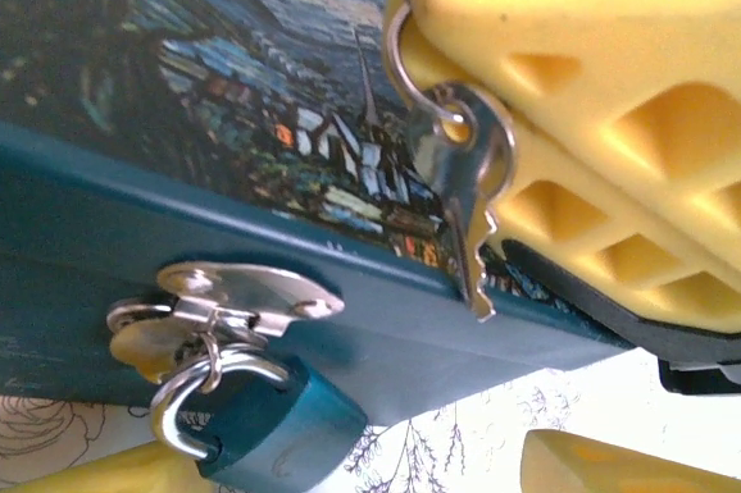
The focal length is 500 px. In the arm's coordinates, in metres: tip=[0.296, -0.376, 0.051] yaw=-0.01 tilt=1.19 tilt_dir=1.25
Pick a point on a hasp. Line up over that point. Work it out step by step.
Hasp: pixel (245, 299)
Where the gripper would land: (362, 455)
Offset right in the image ≈ -0.040 m
Offset up in the image ≈ 0.006 m
Image right, in the arm's axes = (cos(yaw), sin(yaw)) = (cos(-0.01), sin(-0.01)) = (1.000, -0.010)
Image up, in the arm's axes = (-sin(yaw), cos(yaw)) = (0.010, 1.000)
Move = offset right × image right + offset up × image up = -0.040 × (1.000, -0.010) + 0.006 × (0.010, 1.000) = (-0.040, 0.006) m
Target = tip + move = (0.296, -0.376) + (-0.040, 0.006) = (0.256, -0.370) m
Distance to move = √((-0.040)² + 0.006²) = 0.040 m
Lined up before the move (within 0.02 m)? 0.040 ≥ 0.02, so no
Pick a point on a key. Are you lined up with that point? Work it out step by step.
Key: pixel (467, 179)
Where the gripper would land: (362, 455)
Offset right in the image ≈ -0.024 m, ignoring height (the point only appears right of the landing spot because of the viewpoint)
Offset up in the image ≈ 0.016 m
Image right, in the arm's axes = (cos(yaw), sin(yaw)) = (cos(-0.01), sin(-0.01)) = (1.000, -0.010)
Image up, in the arm's axes = (-sin(yaw), cos(yaw)) = (0.010, 1.000)
Move = offset right × image right + offset up × image up = -0.024 × (1.000, -0.010) + 0.016 × (0.010, 1.000) = (-0.024, 0.016) m
Target = tip + move = (0.296, -0.376) + (-0.024, 0.016) = (0.272, -0.360) m
Distance to move = √((-0.024)² + 0.016²) = 0.029 m
Lined up (within 0.02 m)? 0.029 ≥ 0.02, so no
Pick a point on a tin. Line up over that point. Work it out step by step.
Tin: pixel (96, 259)
Where the gripper would land: (362, 455)
Offset right in the image ≈ -0.056 m
Offset up in the image ≈ 0.004 m
Image right, in the arm's axes = (cos(yaw), sin(yaw)) = (cos(-0.01), sin(-0.01)) = (1.000, -0.010)
Image up, in the arm's axes = (-sin(yaw), cos(yaw)) = (0.010, 1.000)
Move = offset right × image right + offset up × image up = -0.056 × (1.000, -0.010) + 0.004 × (0.010, 1.000) = (-0.056, 0.005) m
Target = tip + move = (0.296, -0.376) + (-0.056, 0.005) = (0.240, -0.371) m
Distance to move = √((-0.056)² + 0.005²) = 0.056 m
Lined up before the move (within 0.02 m)? 0.056 ≥ 0.02, so no
